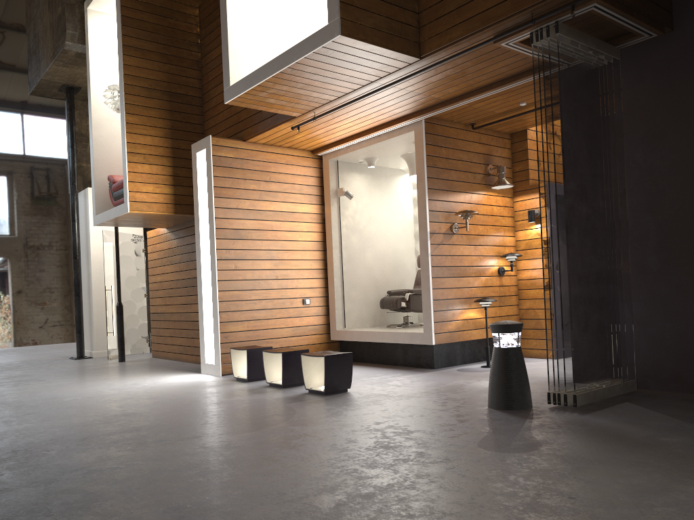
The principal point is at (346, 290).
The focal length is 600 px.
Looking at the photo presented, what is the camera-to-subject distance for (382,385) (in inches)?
247

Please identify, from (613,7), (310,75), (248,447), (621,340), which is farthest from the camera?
(310,75)

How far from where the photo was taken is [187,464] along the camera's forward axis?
3.56m

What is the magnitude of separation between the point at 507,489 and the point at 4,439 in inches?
145

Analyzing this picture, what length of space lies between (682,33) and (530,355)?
434 centimetres

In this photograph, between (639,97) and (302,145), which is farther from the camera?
(302,145)

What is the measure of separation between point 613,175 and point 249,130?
4635mm

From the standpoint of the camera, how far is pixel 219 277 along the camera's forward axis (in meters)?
7.67

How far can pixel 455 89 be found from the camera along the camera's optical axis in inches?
248

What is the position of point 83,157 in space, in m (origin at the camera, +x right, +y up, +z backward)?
(-5.25, 2.64, -11.96)

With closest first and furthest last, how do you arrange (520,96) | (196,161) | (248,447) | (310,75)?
(248,447) < (310,75) < (520,96) < (196,161)

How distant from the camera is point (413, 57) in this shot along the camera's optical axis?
17.7ft

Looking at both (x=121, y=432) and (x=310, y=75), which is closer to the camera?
(x=121, y=432)

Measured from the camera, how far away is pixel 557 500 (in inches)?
105

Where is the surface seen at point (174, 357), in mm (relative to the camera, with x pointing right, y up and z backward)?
(-2870, -1119, -9989)

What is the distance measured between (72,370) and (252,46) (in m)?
5.66

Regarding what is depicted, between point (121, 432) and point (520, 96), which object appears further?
point (520, 96)

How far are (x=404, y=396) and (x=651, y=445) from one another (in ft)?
7.88

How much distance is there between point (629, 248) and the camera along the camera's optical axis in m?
5.19

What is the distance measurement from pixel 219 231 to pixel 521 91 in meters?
3.97

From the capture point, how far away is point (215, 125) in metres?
8.58

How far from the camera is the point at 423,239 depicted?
284 inches

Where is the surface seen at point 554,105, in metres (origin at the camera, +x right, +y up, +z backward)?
(1.62, 1.44, -4.68)
